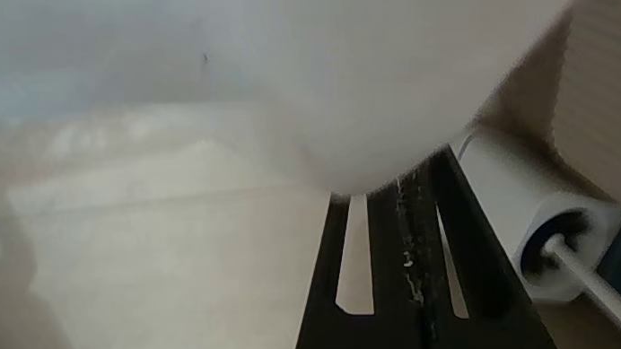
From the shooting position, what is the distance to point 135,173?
51.3 centimetres

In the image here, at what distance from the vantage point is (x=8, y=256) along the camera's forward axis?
52.4 cm

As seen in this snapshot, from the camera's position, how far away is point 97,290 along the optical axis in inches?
22.22

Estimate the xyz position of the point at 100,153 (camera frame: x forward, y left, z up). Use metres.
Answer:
(0.498, 0.175, 0.017)

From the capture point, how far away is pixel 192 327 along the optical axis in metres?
0.616

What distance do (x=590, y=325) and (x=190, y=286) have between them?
1.255ft

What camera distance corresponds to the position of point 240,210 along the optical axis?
55.5 cm

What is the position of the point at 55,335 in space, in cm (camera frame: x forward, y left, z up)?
(57.9, 24.5, -15.5)

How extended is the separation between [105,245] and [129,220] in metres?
0.034

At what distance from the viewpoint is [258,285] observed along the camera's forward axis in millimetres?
606

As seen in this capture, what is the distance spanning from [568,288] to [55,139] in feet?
1.495

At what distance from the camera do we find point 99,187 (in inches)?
20.21

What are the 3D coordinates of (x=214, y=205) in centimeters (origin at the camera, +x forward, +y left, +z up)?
(54.5, 8.7, -2.8)

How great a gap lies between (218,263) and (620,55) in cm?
40.0

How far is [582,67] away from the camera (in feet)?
1.336

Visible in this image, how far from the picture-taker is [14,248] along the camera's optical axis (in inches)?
20.53

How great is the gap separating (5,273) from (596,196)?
1.682 ft
